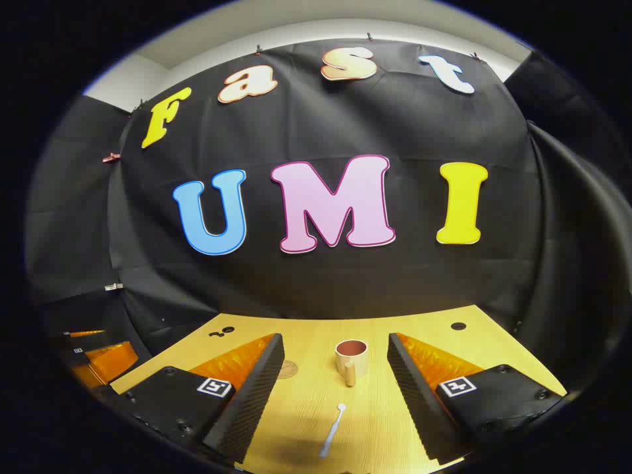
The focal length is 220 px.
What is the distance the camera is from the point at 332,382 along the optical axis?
0.36 m

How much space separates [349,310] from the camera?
66.4cm

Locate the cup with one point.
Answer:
[352,355]

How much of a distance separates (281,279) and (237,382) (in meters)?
0.60

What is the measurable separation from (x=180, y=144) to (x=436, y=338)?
103.9cm

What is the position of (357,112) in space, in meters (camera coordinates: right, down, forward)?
(0.102, -0.374, 0.464)

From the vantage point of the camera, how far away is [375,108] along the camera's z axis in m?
0.45

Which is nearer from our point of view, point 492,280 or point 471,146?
point 471,146

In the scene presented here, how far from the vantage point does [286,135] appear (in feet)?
1.66

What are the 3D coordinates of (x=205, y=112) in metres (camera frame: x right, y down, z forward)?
(-0.373, -0.459, 0.504)

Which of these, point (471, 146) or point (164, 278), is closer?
point (471, 146)

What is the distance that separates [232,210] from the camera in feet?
1.95

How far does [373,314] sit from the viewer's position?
2.152 ft

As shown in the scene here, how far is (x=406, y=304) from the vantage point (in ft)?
2.05

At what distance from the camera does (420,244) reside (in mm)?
556

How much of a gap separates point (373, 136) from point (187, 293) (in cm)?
92.8

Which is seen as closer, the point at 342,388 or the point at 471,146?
the point at 342,388

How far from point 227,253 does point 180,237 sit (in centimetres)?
21.9
